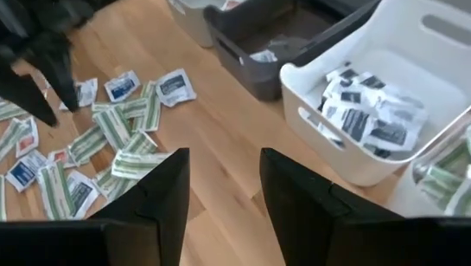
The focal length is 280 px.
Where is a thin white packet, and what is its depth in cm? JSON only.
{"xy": [175, 88], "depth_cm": 39.7}
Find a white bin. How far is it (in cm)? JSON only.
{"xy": [410, 46], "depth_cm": 34.0}
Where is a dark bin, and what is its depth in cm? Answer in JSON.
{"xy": [316, 6], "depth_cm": 43.4}
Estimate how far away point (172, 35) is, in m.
0.47
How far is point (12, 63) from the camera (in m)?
0.28
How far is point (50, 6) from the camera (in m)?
0.26
